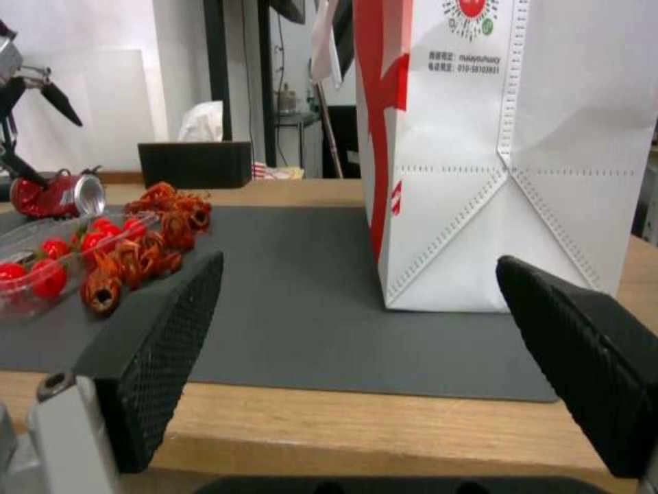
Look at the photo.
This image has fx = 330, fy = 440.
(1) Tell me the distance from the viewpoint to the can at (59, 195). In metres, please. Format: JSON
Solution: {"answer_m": 0.535}
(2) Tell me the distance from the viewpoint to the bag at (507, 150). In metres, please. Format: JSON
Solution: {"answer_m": 0.253}
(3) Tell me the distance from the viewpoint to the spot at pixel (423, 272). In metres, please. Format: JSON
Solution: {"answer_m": 0.276}
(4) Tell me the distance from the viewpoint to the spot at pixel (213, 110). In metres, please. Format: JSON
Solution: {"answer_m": 0.747}
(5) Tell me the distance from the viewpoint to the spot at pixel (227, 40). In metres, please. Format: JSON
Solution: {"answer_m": 0.968}
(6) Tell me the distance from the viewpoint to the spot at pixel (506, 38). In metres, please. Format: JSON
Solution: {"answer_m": 0.238}
